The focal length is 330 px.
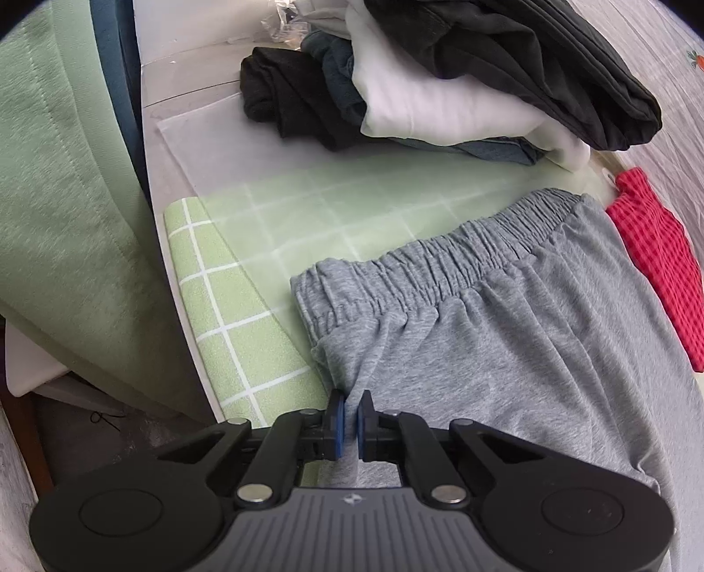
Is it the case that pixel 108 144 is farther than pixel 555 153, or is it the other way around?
pixel 555 153

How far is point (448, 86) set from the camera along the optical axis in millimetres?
163

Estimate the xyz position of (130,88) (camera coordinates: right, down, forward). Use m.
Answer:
(-0.278, -0.294, 0.263)

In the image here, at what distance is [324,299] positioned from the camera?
6.76 inches

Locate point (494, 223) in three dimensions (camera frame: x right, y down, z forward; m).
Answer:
(0.109, -0.075, 0.228)

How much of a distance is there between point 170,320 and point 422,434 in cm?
35.3

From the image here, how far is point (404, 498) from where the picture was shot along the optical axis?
0.059 m

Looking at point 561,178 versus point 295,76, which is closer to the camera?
point 295,76

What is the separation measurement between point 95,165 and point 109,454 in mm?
827

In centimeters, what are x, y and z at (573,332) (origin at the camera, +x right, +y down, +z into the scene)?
(16.0, 0.7, 19.9)

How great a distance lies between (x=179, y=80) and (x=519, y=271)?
405mm

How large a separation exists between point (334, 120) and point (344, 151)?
0.028 meters

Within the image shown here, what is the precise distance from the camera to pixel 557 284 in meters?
0.208

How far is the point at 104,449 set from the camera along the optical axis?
660 mm

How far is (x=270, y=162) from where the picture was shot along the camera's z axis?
0.227 metres

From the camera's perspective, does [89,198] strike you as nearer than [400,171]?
Yes

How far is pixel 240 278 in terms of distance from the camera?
0.613 feet

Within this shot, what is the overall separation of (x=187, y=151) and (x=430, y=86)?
19.0cm

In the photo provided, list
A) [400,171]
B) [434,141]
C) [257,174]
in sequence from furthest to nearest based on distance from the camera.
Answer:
[400,171] → [257,174] → [434,141]

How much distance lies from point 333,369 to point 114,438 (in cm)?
86.3

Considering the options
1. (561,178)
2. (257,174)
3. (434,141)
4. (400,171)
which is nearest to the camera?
(434,141)

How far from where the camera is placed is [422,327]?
18.2cm

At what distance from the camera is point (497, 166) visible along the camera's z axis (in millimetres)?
284
